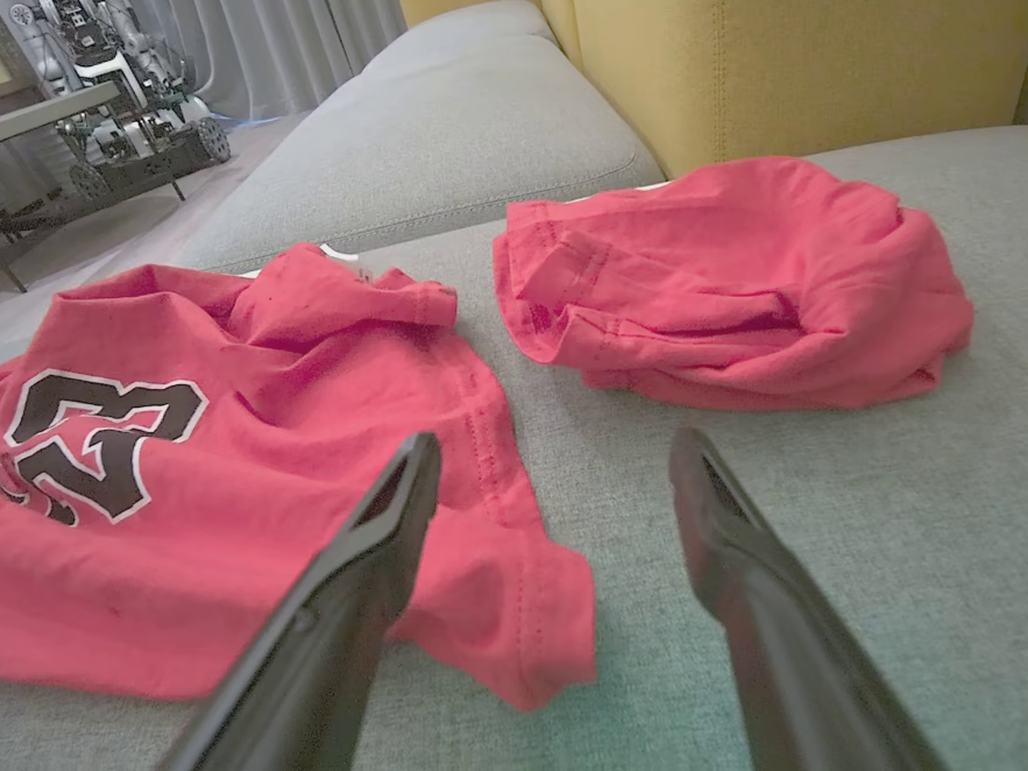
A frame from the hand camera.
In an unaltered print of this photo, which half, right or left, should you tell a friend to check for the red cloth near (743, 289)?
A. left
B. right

B.

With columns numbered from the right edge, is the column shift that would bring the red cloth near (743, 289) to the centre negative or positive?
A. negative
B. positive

B.

